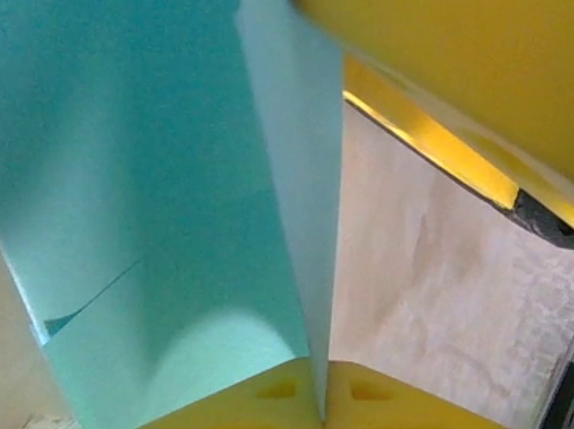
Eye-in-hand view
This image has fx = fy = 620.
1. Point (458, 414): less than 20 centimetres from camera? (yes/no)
yes
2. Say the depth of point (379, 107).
11 centimetres
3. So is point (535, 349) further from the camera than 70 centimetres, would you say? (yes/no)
no
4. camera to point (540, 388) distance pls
34 centimetres
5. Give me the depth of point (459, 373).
22 centimetres
